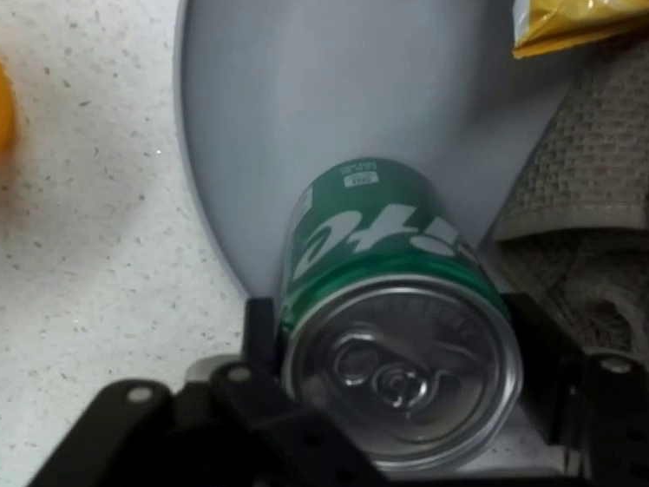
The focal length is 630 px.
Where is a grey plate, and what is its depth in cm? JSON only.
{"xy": [344, 58], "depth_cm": 21.5}
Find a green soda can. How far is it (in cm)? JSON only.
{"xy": [402, 353], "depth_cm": 15.2}
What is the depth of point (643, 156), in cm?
19.7
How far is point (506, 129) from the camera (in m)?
0.223
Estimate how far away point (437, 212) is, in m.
0.186
